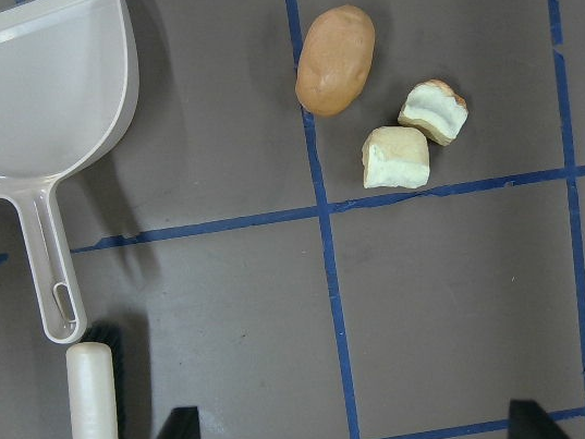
Splitting the photo down the middle, which half would be wrong to throw away if the dustpan handle at (x=62, y=311) is needed, right or left?
Answer:
Left.
To move the brush handle at (x=88, y=360) farther from the middle of the picture, which way would it have to go, right or left?
Answer:
Left.
If this photo were rotated 360 degrees, which side would the dustpan handle at (x=62, y=311) be on, left or right?
Answer:
Left.
